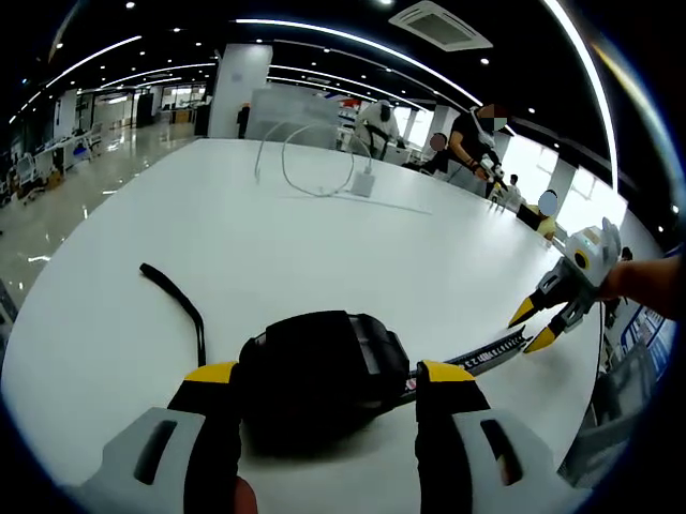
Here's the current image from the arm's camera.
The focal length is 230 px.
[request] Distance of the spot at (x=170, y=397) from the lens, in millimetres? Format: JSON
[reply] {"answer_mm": 102}
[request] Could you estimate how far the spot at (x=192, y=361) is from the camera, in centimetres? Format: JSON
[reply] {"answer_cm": 13.1}
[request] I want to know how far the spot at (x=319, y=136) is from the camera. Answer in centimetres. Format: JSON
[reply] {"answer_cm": 104.4}
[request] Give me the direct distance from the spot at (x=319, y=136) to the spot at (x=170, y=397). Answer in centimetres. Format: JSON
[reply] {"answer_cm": 119.2}
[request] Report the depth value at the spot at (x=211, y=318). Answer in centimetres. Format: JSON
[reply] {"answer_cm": 17.0}
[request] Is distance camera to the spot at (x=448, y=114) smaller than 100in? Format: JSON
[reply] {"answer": false}
